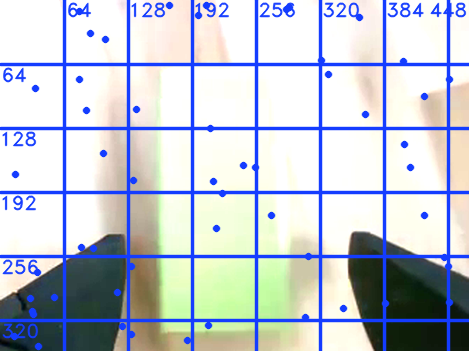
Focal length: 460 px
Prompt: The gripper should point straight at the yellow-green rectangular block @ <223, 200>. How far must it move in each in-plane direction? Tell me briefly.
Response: Shift 0.005 metres to the left and 0.013 metres up.

